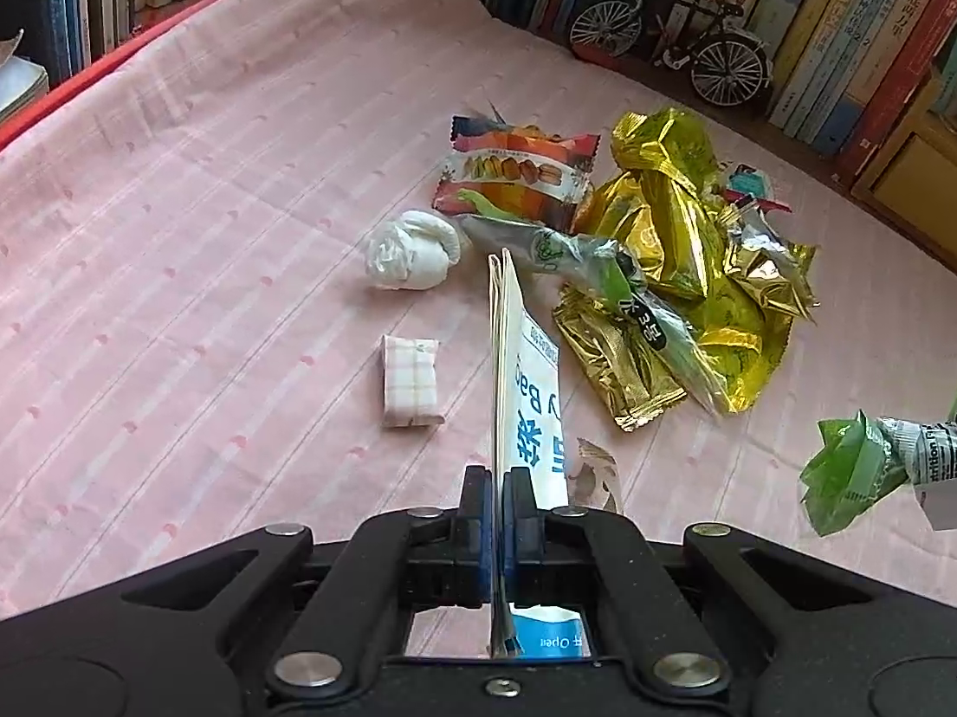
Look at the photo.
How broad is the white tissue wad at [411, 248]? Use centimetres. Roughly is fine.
5cm

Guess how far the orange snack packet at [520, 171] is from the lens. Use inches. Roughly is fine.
13in

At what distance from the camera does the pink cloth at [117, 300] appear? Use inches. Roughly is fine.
11in

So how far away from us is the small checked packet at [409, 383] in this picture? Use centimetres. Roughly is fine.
27cm

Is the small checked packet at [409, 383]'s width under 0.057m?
Yes

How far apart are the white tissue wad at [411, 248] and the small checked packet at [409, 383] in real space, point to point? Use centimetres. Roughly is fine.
7cm

